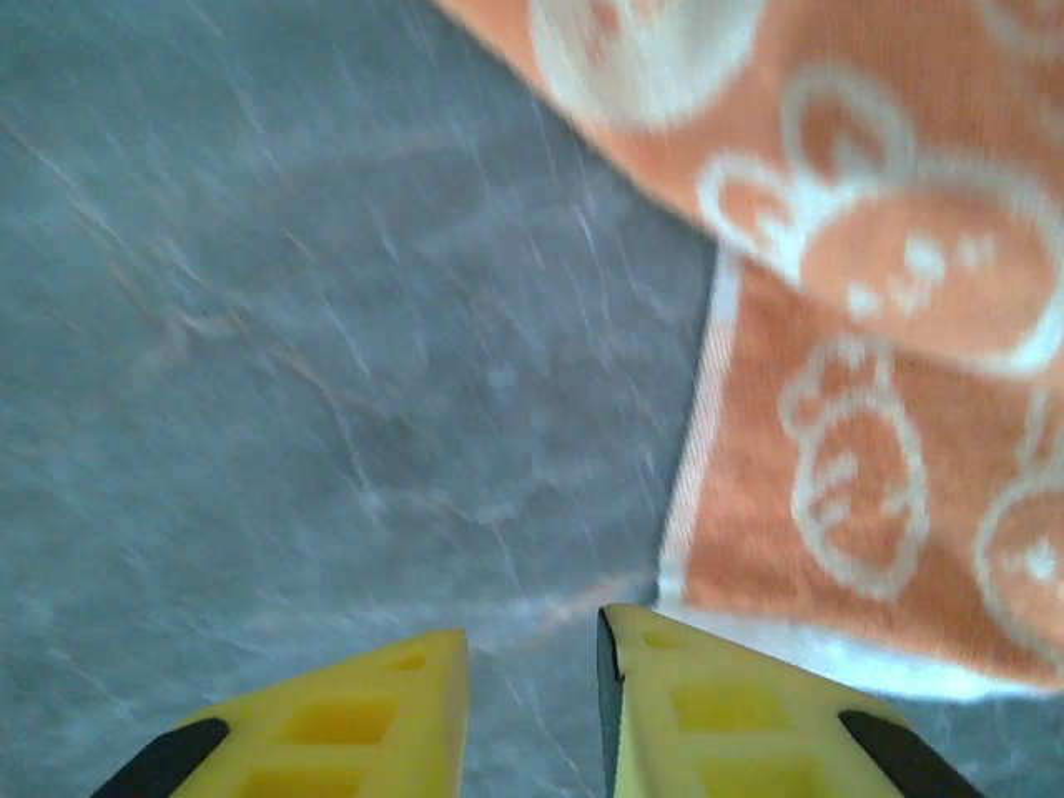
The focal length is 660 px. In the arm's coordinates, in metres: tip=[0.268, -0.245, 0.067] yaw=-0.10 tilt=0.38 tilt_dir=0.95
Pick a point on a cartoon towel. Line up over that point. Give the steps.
Cartoon towel: pixel (858, 586)
Going straight down, the gripper lands at: (486, 524)
Error right in the image ≈ 0.089 m
Error up in the image ≈ -0.020 m
Image right, in the arm's axes = (cos(yaw), sin(yaw)) = (cos(-0.10), sin(-0.10)) = (0.995, -0.100)
Image up, in the arm's axes = (-sin(yaw), cos(yaw)) = (0.100, 0.995)
Move = error right × image right + error up × image up = 0.089 × (0.995, -0.100) + (-0.020) × (0.100, 0.995) = (0.087, -0.029) m
New position = tip + move = (0.268, -0.245) + (0.087, -0.029) = (0.355, -0.274) m
Length of the move = √(0.087² + (-0.029)²) = 0.092 m
Lined up to begin with (within 0.02 m)? 0.092 ≥ 0.02, so no
